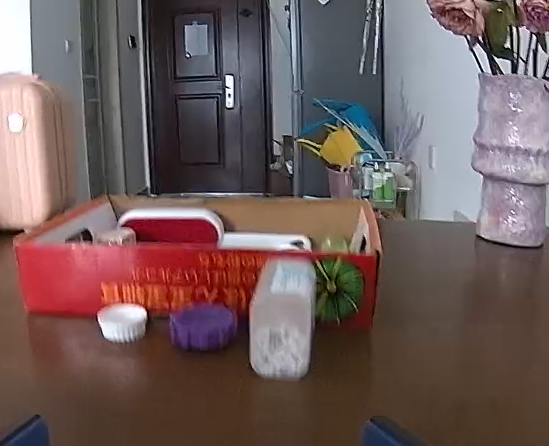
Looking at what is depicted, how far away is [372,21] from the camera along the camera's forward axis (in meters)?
3.102

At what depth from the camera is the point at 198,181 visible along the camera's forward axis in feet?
16.870

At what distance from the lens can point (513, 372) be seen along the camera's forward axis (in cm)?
37.6

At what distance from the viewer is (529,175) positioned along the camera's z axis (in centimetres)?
69.2

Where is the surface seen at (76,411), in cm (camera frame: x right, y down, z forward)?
(-12.6, 12.0, 31.8)

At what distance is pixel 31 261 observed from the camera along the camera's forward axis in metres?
0.455

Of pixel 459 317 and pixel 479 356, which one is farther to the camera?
pixel 459 317

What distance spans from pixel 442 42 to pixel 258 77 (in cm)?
320.3

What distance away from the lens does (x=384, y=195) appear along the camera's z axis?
7.101ft

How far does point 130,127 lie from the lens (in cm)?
460.5

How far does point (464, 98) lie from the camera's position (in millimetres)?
1625

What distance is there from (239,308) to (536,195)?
0.494 metres

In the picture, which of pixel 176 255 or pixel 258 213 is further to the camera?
pixel 258 213

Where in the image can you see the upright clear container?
[281,317]

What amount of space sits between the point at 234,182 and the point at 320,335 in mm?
4739

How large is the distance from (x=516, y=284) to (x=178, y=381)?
1.311 ft

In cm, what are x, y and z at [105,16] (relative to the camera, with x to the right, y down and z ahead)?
(-131.8, -171.8, 408.6)

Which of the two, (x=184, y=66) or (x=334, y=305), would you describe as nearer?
(x=334, y=305)

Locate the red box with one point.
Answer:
[73,278]
